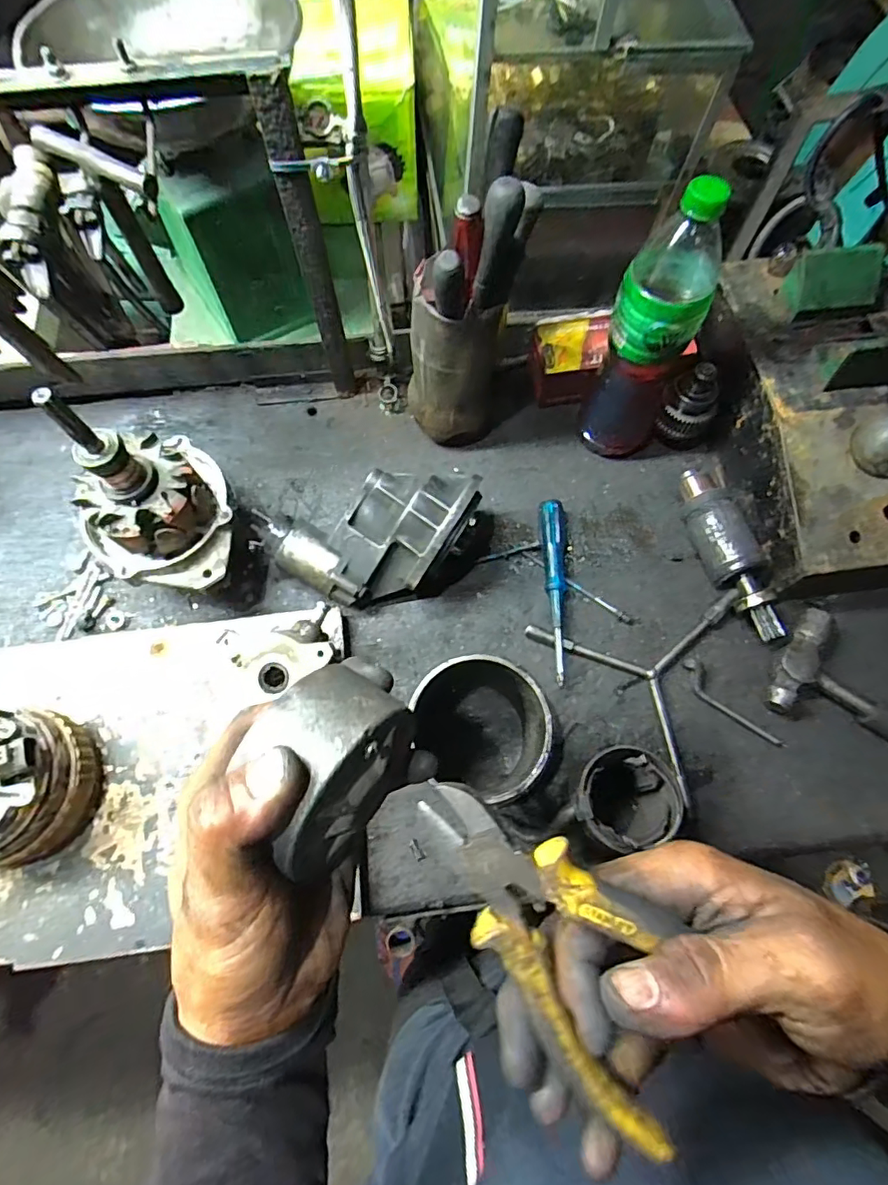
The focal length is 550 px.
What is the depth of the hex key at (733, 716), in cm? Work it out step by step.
Opposite edges: (687, 658), (778, 748)
Actual span across the view ~ 12.3 cm
Span in pixels = sqrt((778 - 687)**2 + (748 - 658)**2) = 128 px
Depth = focal length * actual span / span in pixels = 550 * 12.3 / 128 = 52.9 cm
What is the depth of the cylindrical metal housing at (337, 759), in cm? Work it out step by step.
Opposite edges: (405, 705), (275, 866)
Actual span across the view ~ 8.7 cm
Span in pixels = sqrt((405 - 275)**2 + (866 - 705)**2) = 207 px
Depth = focal length * actual span / span in pixels = 550 * 8.7 / 207 = 23.1 cm
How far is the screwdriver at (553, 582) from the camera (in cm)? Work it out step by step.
Opposite edges: (555, 499), (558, 684)
Actual span across the view ~ 19.0 cm
Span in pixels = sqrt((558 - 555)**2 + (684 - 499)**2) = 185 px
Depth = focal length * actual span / span in pixels = 550 * 19.0 / 185 = 56.5 cm
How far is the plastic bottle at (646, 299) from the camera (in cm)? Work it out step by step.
Opposite edges: (714, 175), (601, 456)
Actual span across the view ~ 28.6 cm
Span in pixels = sqrt((714 - 601)**2 + (456 - 175)**2) = 303 px
Depth = focal length * actual span / span in pixels = 550 * 28.6 / 303 = 51.9 cm
